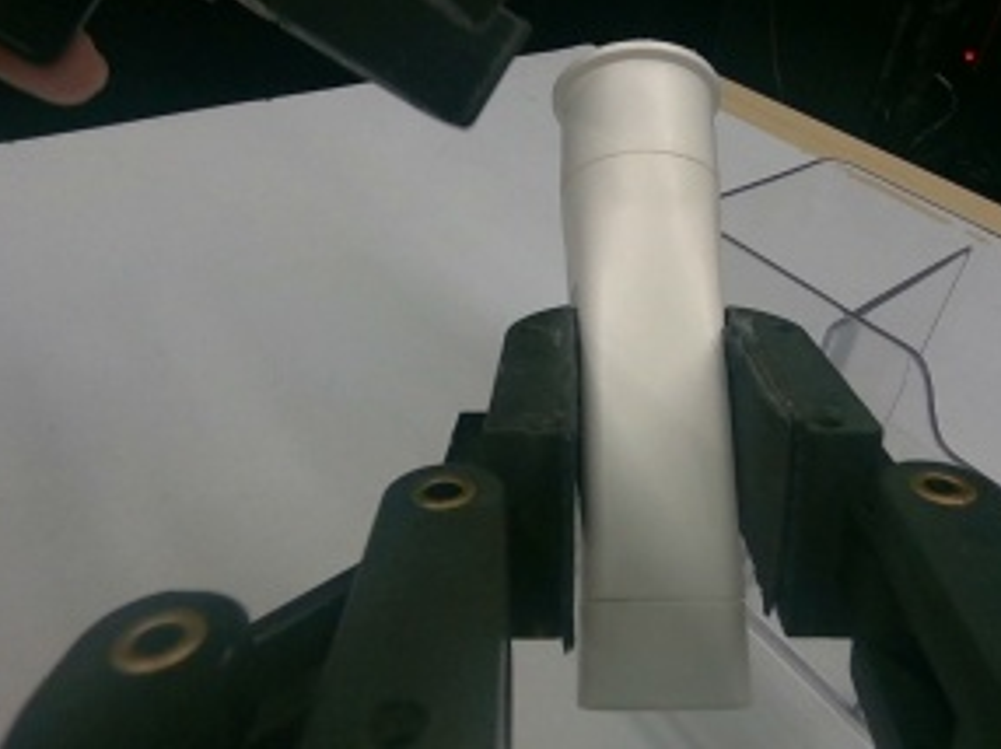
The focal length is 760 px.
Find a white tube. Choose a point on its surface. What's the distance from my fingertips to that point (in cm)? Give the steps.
Where the fingertips would meet: at (643, 372), depth ≈ 11.2 cm
White tube: at (663, 652), depth ≈ 7.3 cm
Ahead = object depth − fingertip depth = 7.3 − 11.2 = -3.9 cm
Right of the fingertips ≈ -0.1 cm
Down from the fingertips ≈ 2.5 cm
Total distance = √(ahead² + right² + down²) = √((-3.9)² + (-0.1)² + 2.5²) = 4.6 cm
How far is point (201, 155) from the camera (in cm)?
37.8
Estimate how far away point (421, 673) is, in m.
0.048
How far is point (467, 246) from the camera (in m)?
0.340
